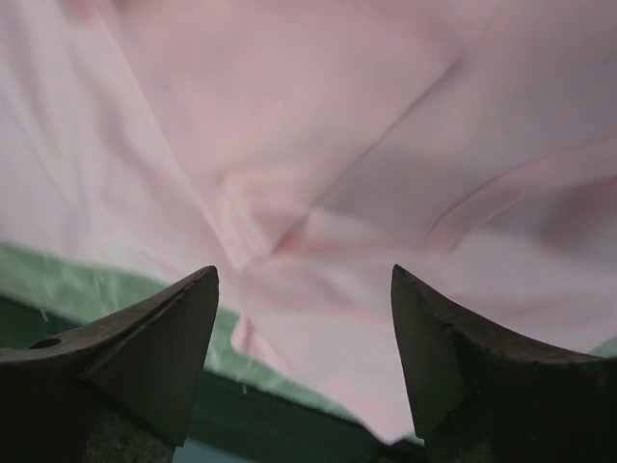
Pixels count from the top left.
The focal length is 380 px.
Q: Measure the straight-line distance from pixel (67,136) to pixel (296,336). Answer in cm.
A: 18.0 centimeters.
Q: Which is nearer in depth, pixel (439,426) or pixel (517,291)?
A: Pixel (439,426).
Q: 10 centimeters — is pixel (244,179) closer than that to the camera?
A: No.
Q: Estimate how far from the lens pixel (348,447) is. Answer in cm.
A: 31.3 centimeters.
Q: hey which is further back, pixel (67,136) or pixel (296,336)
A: Pixel (296,336).
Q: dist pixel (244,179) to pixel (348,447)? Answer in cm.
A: 24.6 centimeters.
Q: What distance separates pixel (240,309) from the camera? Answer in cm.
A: 25.3 centimeters.
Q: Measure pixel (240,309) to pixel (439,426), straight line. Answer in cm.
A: 18.3 centimeters.
